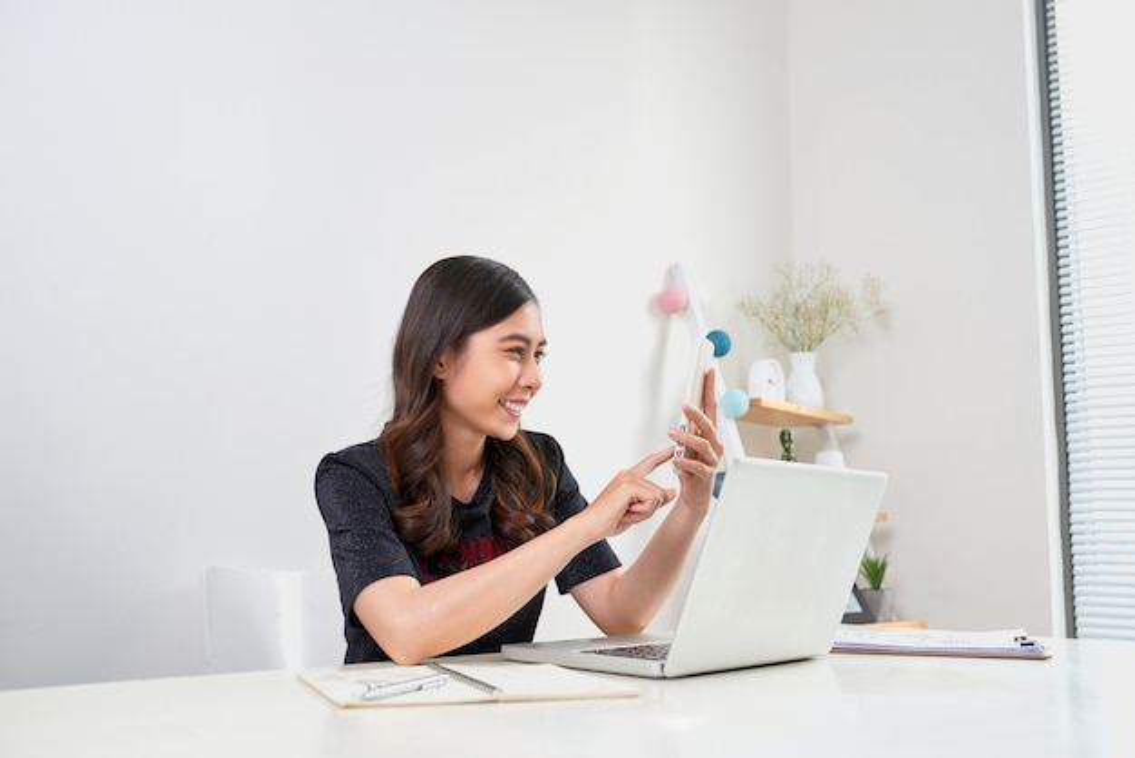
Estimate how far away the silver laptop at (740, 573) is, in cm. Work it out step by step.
Opposite edges: (503, 655), (887, 479)
True size ~ 41.9 cm
Size in pixels = sqrt((887 - 503)**2 + (655 - 479)**2) = 422 px
Focal length ~ 1130 px
Depth = focal length * true size / size in pixels = 1130 * 41.9 / 422 = 112.2 cm
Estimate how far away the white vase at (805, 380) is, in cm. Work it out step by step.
Opposite edges: (806, 351), (806, 406)
True size ~ 15.7 cm
Size in pixels = 406 - 351 = 55 px
Depth = focal length * true size / size in pixels = 1130 * 15.7 / 55 = 322.6 cm
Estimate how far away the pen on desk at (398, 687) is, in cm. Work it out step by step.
Opposite edges: (360, 696), (447, 679)
True size ~ 7.5 cm
Size in pixels = sqrt((447 - 360)**2 + (696 - 679)**2) = 89 px
Depth = focal length * true size / size in pixels = 1130 * 7.5 / 89 = 95.2 cm
